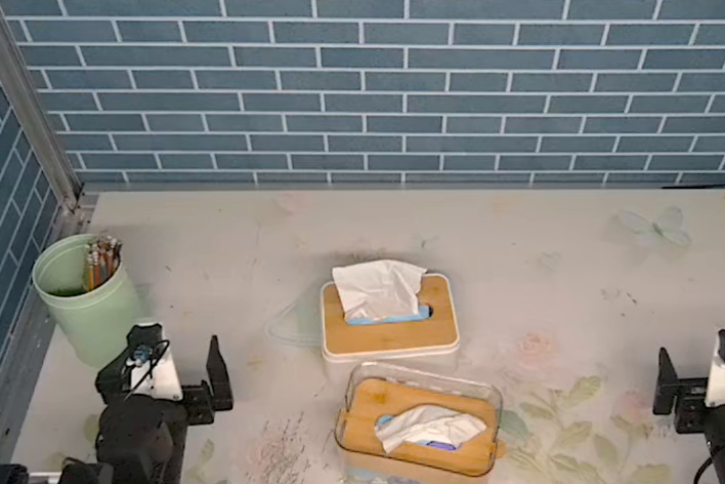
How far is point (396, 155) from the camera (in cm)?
121.8
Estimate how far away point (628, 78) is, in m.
1.107
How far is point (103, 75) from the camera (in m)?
1.102
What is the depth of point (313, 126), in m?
1.172
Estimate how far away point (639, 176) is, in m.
1.261
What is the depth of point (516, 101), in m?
1.136
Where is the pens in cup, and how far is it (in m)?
(100, 257), 0.906 m
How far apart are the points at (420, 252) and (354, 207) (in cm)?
14.3
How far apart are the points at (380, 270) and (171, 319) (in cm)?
33.0
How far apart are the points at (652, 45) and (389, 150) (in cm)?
42.2
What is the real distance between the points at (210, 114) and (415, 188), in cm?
35.2
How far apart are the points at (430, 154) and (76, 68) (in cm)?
54.3
